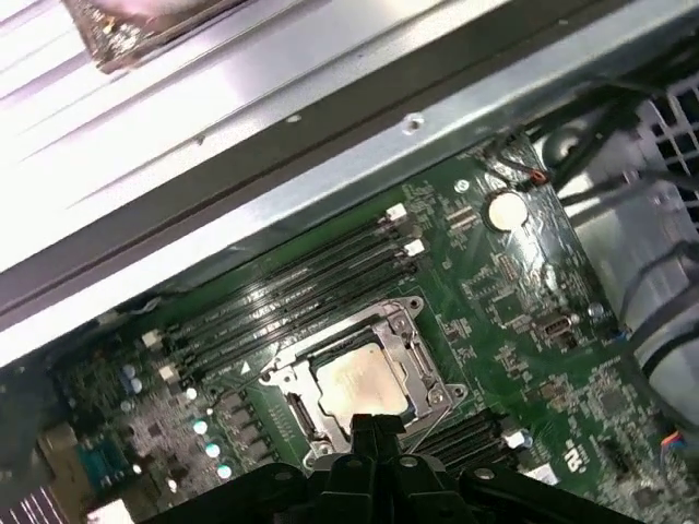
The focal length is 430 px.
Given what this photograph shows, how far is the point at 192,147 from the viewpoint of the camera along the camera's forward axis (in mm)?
271

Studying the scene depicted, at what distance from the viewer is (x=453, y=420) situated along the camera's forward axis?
0.248 meters

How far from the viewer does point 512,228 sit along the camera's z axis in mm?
234

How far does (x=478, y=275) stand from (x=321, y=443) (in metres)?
0.131

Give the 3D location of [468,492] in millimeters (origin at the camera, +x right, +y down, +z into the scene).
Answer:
(30, 55, 106)

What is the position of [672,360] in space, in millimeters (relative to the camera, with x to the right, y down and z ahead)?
(192, 55, 253)

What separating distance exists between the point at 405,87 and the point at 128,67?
0.812 feet

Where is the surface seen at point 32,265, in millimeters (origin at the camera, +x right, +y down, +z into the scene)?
(-71, -1, 96)

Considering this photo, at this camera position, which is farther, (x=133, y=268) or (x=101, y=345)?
(x=101, y=345)

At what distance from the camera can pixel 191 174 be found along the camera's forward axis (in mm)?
93

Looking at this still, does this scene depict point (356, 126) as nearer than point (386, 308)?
Yes

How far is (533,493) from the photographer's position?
100 millimetres

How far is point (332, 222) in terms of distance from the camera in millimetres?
243

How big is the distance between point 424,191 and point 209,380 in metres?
0.165

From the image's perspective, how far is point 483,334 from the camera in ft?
0.802

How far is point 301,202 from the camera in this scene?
0.094 metres

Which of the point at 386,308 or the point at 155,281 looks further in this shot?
the point at 386,308

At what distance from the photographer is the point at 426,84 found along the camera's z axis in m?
0.091

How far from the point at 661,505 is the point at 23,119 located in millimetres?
449

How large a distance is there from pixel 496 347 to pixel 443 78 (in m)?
0.187
